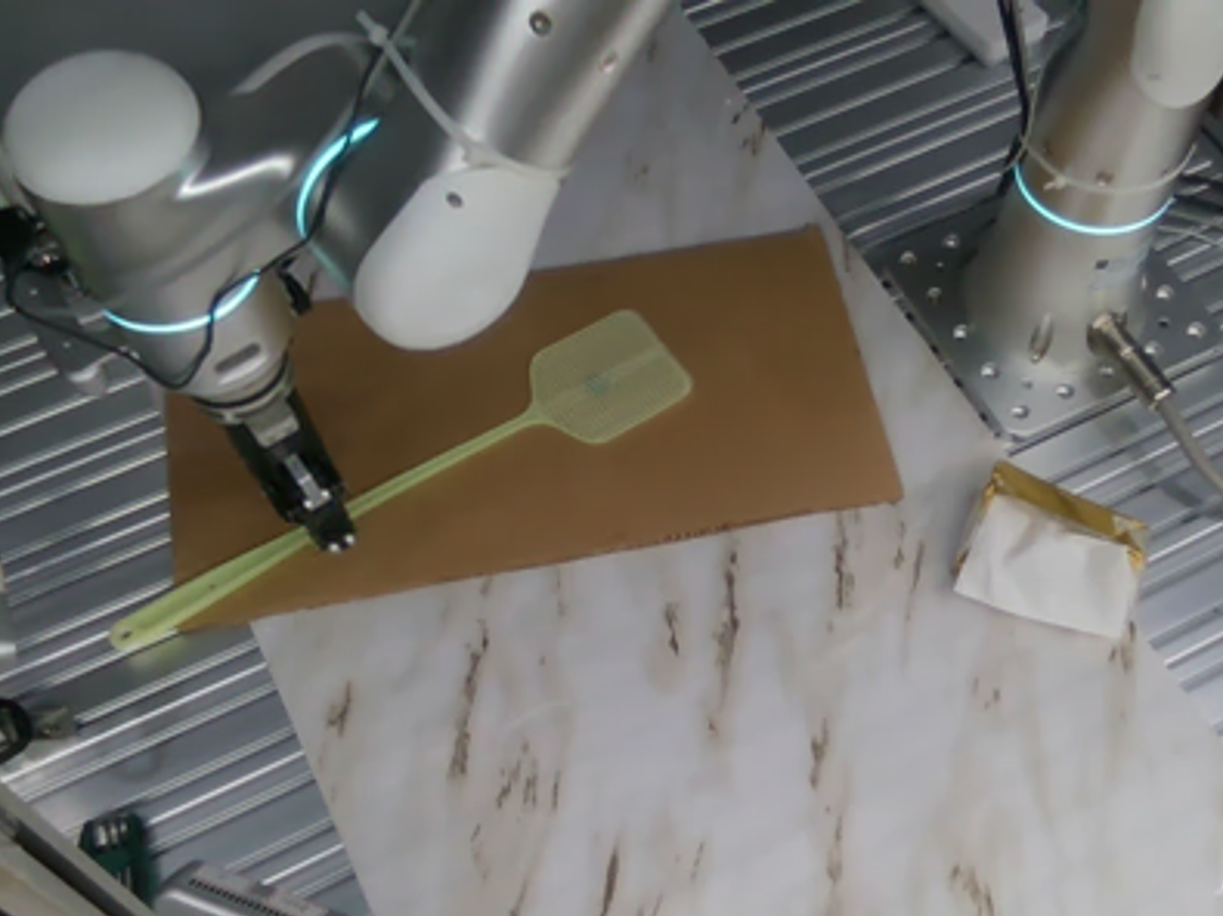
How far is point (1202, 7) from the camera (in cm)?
89.0
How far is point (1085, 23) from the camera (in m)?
0.962
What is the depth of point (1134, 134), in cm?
99.9
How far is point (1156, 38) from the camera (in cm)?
90.8
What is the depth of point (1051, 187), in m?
1.069
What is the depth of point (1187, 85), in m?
0.965
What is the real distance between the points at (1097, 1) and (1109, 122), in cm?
9.0
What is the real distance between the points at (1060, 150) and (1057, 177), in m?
0.026
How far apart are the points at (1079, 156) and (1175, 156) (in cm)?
7.3
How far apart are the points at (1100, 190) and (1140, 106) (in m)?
0.084
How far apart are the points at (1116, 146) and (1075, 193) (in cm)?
5.5
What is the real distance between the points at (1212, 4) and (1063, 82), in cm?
13.0
